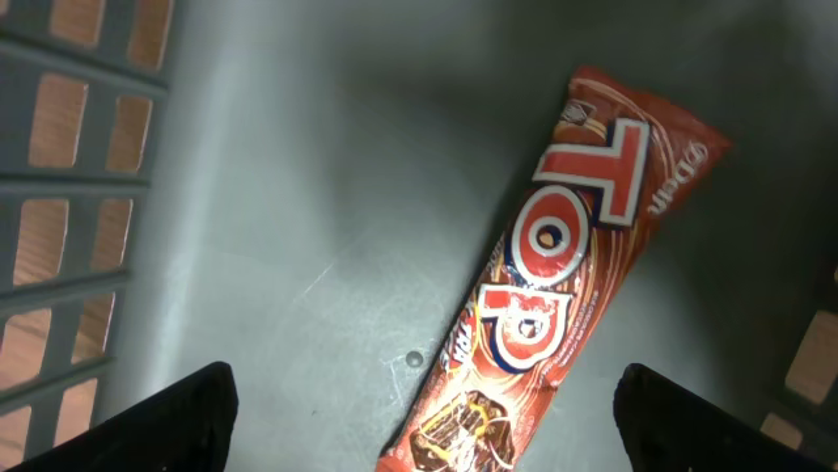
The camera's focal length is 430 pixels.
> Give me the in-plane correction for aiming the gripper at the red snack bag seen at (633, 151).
0.068 meters right and 0.037 meters up, then it's aligned.
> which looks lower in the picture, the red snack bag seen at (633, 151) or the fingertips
The fingertips are lower in the picture.
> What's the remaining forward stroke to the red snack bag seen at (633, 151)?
Approx. 0.063 meters.
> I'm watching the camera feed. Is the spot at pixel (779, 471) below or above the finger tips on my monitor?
The spot at pixel (779, 471) appears below the finger tips in the 2D image.
